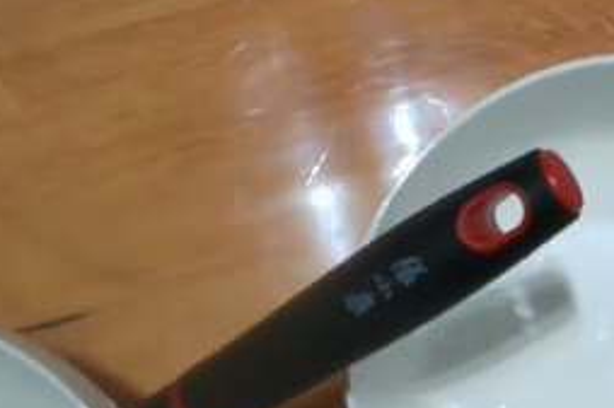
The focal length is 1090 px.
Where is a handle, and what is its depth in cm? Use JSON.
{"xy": [429, 261], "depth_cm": 27.1}
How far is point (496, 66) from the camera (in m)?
0.423
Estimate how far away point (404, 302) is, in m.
0.277
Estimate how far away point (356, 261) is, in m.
0.283
